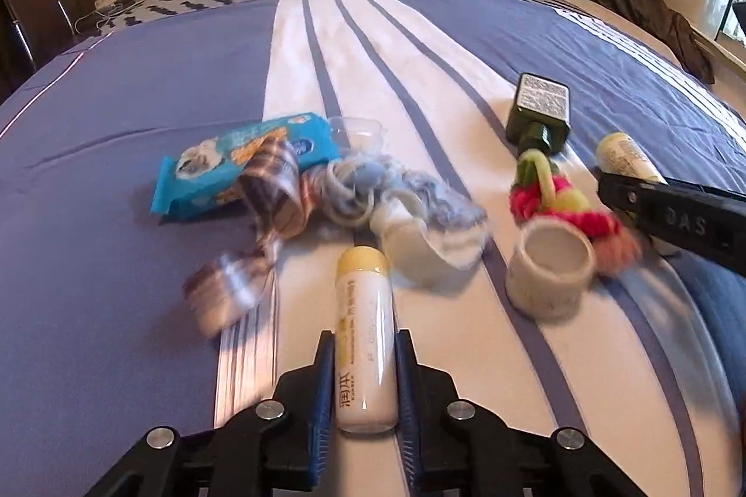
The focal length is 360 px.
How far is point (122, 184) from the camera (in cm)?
18.1
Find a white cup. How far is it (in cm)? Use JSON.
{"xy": [550, 267], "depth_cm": 12.5}
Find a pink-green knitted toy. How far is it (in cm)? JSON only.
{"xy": [559, 203], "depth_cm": 13.5}
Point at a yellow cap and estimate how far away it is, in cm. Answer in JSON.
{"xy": [363, 261], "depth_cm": 12.8}
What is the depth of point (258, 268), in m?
0.13
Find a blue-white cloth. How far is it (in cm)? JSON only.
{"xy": [448, 209], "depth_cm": 14.8}
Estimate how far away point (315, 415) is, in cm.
7.7
